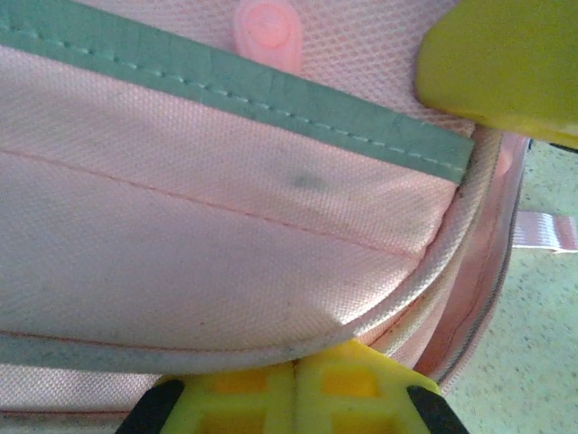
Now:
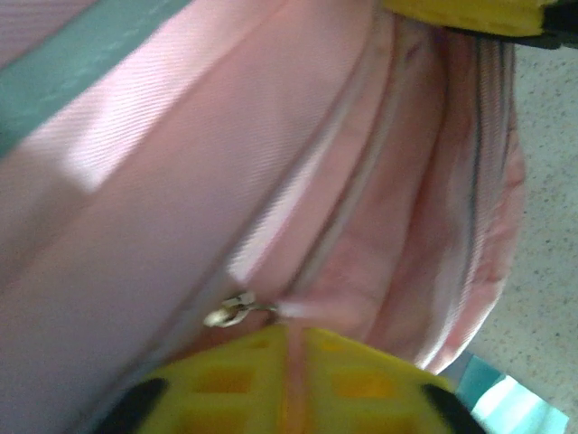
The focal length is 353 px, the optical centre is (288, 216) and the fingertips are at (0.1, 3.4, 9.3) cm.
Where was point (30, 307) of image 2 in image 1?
out of view
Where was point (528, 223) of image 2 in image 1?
[507, 322]
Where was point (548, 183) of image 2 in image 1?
[523, 282]
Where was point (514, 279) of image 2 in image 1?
[496, 378]
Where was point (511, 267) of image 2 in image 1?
[492, 365]
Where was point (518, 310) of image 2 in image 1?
[502, 409]
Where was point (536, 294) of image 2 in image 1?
[518, 392]
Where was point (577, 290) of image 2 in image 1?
[557, 387]
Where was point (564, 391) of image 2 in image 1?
out of view
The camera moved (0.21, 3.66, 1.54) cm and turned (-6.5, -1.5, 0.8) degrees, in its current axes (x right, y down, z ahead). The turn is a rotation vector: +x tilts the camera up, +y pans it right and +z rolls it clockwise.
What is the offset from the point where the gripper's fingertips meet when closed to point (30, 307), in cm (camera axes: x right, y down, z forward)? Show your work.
Same point in image 1: out of view, so can't triangulate
Depth ≈ 6.0 cm
Right of the camera = (x - centre x) × depth / focal length = (30 - 288) × 6.0 / 353 = -4.4 cm
Down from the camera = (y - centre y) × depth / focal length = (307 - 216) × 6.0 / 353 = 1.5 cm
From the fingertips = (right, down, depth) - fingertips = (-4.4, 1.5, 6.0) - (0.1, 3.4, 9.3) = (-4.5, -1.9, -3.3) cm
Between the fingers? no
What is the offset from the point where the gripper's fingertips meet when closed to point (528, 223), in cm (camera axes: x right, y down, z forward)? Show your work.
Same point in image 1: (507, 322)
Lens distortion: small
Corrected for the turn = (507, 322) rotated by (6.5, 1.5, -0.8) degrees = (515, 278)
Parallax in y = 278 - 223 = 55 px
Pixels from centre = 278 - 216 = 62 px
Depth = (focal length × move down - pixels from centre × move ahead) / parallax = (353 × 3.66 - 62 × 1.54) / 55 = (1291.98 - 95.48) / 55 = 1196.5 / 55 = 21.8 cm
Right of the camera ≈ 15.0 cm
Down from the camera ≈ 0.4 cm
From the fingertips = (right, down, depth) - fingertips = (15.0, 0.4, 21.8) - (0.1, 3.4, 9.3) = (14.9, -3.0, 12.5) cm
Between the fingers? no
